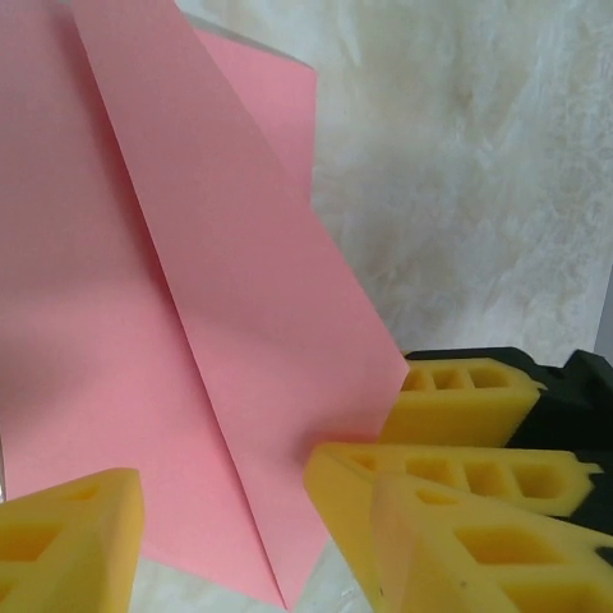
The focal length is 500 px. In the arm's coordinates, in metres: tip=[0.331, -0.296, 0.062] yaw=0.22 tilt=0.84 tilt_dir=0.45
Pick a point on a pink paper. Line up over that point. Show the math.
Pink paper: pixel (300, 363)
Where the gripper would land: (122, 414)
Offset right in the picture ≈ 0.031 m
Offset up in the picture ≈ 0.012 m
Picture right, in the arm's axes = (cos(yaw), sin(yaw)) = (cos(0.22), sin(0.22)) = (0.976, 0.218)
Picture up, in the arm's axes = (-sin(yaw), cos(yaw)) = (-0.218, 0.976)
Move = offset right × picture right + offset up × picture up = 0.031 × (0.976, 0.218) + 0.012 × (-0.218, 0.976) = (0.028, 0.018) m
New position = tip + move = (0.331, -0.296) + (0.028, 0.018) = (0.359, -0.278) m
Length of the move = √(0.028² + 0.018²) = 0.033 m
Already lined up (within 0.02 m)? 0.033 ≥ 0.02, so no
